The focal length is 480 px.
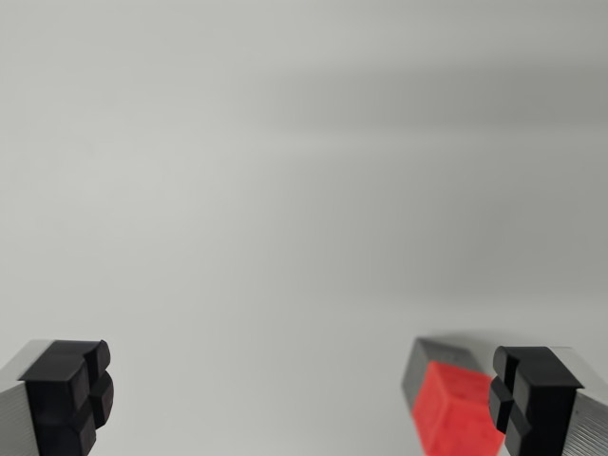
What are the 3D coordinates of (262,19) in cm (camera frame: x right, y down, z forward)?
(-4.0, -17.3, 39.8)

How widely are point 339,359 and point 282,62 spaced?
0.918 feet

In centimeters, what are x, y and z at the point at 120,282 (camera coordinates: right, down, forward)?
(-17.9, 5.0, 45.3)

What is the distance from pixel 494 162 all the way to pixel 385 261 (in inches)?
5.09

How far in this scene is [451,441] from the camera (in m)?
0.369

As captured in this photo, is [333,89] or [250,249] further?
[250,249]

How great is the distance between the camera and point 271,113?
416 mm

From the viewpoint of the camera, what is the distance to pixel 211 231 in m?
0.441

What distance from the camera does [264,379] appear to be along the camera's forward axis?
0.475 m

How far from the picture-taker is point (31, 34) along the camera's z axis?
0.404 m

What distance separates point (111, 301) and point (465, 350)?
0.340m

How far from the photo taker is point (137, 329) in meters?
0.463

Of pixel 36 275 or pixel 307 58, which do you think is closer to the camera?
pixel 307 58

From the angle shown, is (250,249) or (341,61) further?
(250,249)

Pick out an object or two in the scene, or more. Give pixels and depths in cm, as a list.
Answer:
- red cube [457, 408]: 36.2 cm
- grey block [424, 366]: 42.3 cm
- pale tabletop [305, 189]: 43.1 cm

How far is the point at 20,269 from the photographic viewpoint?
0.450 m

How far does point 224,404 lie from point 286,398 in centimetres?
6.2

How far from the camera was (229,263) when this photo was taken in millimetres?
448
